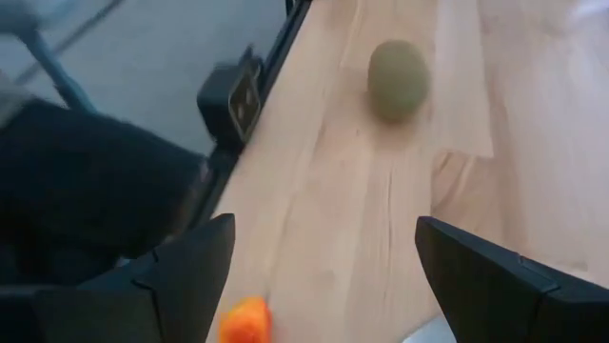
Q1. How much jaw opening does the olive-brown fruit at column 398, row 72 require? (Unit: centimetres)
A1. Around 4.6 centimeters.

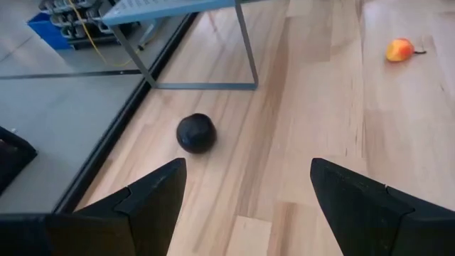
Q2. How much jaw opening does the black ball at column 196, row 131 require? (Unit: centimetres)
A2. Around 5.4 centimeters.

